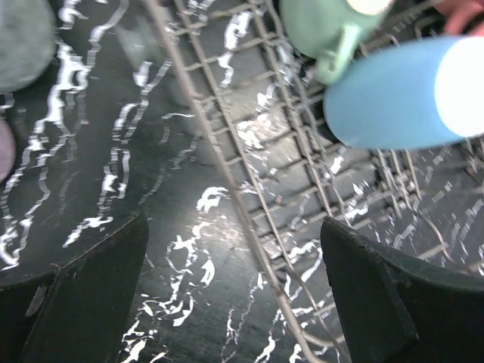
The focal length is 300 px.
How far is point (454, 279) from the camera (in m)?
0.071
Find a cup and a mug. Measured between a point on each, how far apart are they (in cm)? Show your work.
Cup: at (459, 17), depth ≈ 25.3 cm
Mug: at (411, 96), depth ≈ 18.2 cm
Offset across the image ≈ 12.3 cm
Depth offset = 25.3 - 18.2 = 7.1 cm
Straight-line distance = √(offset across the image² + depth offset²) = √(12.3² + 7.1²) = 14.2 cm
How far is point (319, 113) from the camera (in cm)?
27.8
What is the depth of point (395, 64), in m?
0.194
